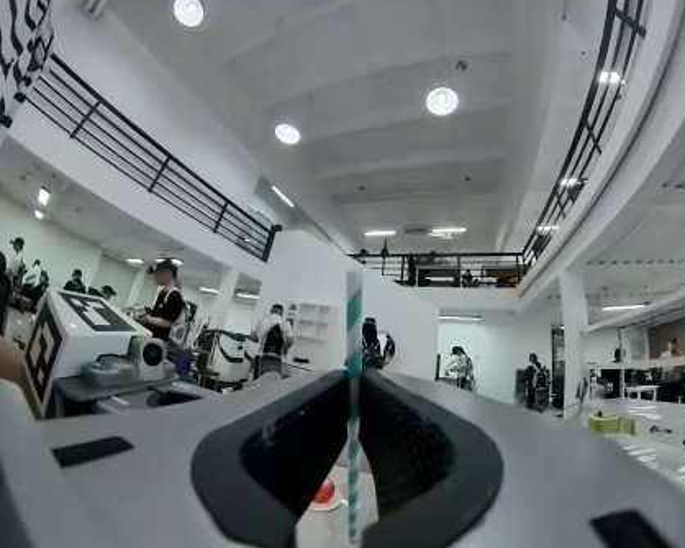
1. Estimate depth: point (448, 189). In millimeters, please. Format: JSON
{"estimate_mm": 6649}
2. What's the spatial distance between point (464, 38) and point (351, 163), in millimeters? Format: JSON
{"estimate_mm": 4113}
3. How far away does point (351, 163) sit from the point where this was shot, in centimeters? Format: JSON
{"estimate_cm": 639.1}
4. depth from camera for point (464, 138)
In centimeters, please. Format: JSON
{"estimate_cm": 488.6}
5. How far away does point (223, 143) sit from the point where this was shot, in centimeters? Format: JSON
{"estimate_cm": 469.9}
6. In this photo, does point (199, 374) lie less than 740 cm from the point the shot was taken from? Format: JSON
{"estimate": true}
